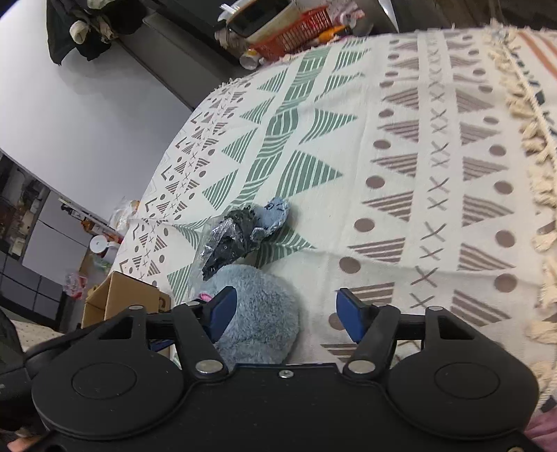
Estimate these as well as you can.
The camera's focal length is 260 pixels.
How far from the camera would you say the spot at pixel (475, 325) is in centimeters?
About 12.6 centimeters.

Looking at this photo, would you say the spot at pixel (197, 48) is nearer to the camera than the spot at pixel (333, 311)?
No.

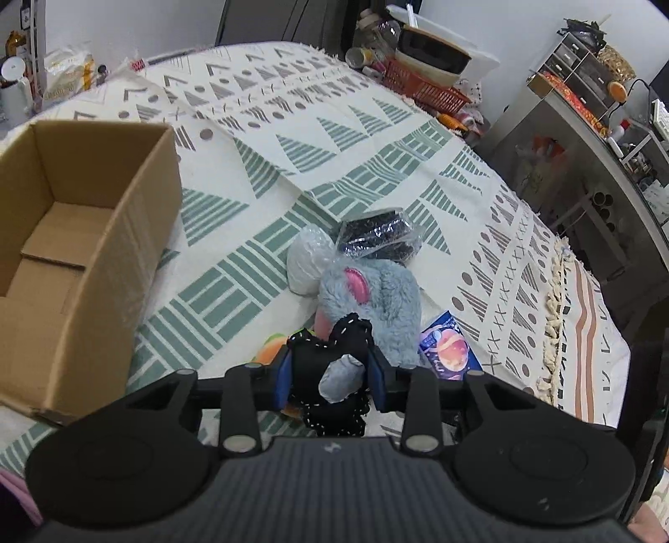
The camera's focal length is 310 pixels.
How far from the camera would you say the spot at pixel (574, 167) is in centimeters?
About 63.8 centimeters.

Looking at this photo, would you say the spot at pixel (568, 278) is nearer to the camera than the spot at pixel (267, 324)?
No.

